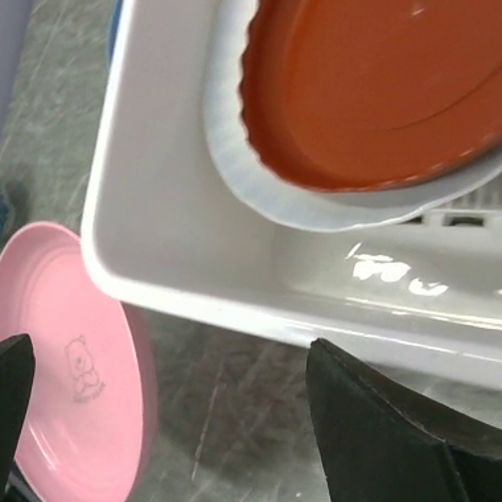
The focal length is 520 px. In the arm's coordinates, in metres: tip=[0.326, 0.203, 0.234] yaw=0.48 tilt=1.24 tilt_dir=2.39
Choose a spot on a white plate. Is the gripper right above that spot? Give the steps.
White plate: at (299, 208)
Spot straight below the gripper: (442, 377)
Offset right in the picture ≈ -0.010 m
Offset up in the picture ≈ 0.071 m
Picture right, in the arm's axes = (cos(yaw), sin(yaw)) = (cos(0.48), sin(0.48)) = (0.887, 0.462)
Picture up, in the arm's axes = (-sin(yaw), cos(yaw)) = (-0.462, 0.887)
Move = offset right × picture right + offset up × picture up = -0.010 × (0.887, 0.462) + 0.071 × (-0.462, 0.887) = (-0.042, 0.058) m
Goal = tip + move = (0.326, 0.203) + (-0.042, 0.058) = (0.284, 0.261) m
Length of the move = √((-0.042)² + 0.058²) = 0.072 m
Lined up (within 0.02 m)? 0.072 ≥ 0.02, so no
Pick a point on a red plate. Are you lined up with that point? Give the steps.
Red plate: at (383, 78)
Spot straight below the gripper: (442, 377)
Offset right in the picture ≈ 0.031 m (measured in the arm's xy plane; from this camera angle, the point appears left of the landing spot)
Offset up in the picture ≈ 0.120 m
Picture right, in the arm's axes = (cos(yaw), sin(yaw)) = (cos(0.48), sin(0.48)) = (0.887, 0.462)
Picture up, in the arm's axes = (-sin(yaw), cos(yaw)) = (-0.462, 0.887)
Move = offset right × picture right + offset up × picture up = 0.031 × (0.887, 0.462) + 0.120 × (-0.462, 0.887) = (-0.028, 0.121) m
Goal = tip + move = (0.326, 0.203) + (-0.028, 0.121) = (0.298, 0.324) m
Length of the move = √((-0.028)² + 0.121²) = 0.124 m
Lined up (within 0.02 m)? 0.124 ≥ 0.02, so no
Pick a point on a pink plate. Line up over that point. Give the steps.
Pink plate: at (90, 422)
Spot straight below the gripper: (442, 377)
Offset right in the picture ≈ -0.193 m
Offset up in the picture ≈ -0.028 m
Picture right, in the arm's axes = (cos(yaw), sin(yaw)) = (cos(0.48), sin(0.48)) = (0.887, 0.462)
Picture up, in the arm's axes = (-sin(yaw), cos(yaw)) = (-0.462, 0.887)
Move = offset right × picture right + offset up × picture up = -0.193 × (0.887, 0.462) + (-0.028) × (-0.462, 0.887) = (-0.158, -0.114) m
Goal = tip + move = (0.326, 0.203) + (-0.158, -0.114) = (0.168, 0.089) m
Length of the move = √((-0.158)² + (-0.114)²) = 0.195 m
Lined up before the move (within 0.02 m)? 0.195 ≥ 0.02, so no
